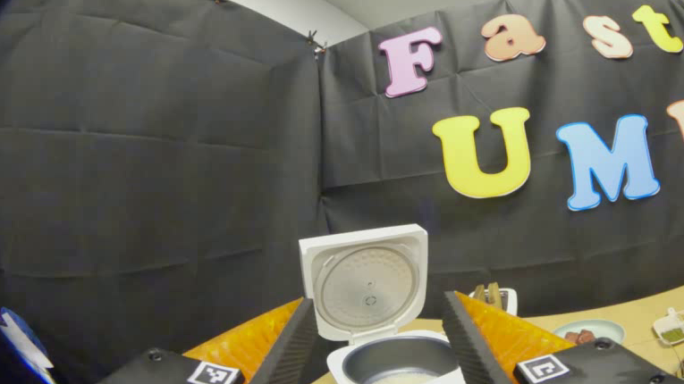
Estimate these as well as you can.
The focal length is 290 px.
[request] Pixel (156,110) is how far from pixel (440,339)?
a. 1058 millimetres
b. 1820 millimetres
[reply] a
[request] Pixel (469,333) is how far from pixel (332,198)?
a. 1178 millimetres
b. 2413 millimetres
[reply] a
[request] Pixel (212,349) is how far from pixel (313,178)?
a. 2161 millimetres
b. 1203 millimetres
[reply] b
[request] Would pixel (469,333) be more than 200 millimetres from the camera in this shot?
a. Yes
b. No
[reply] b
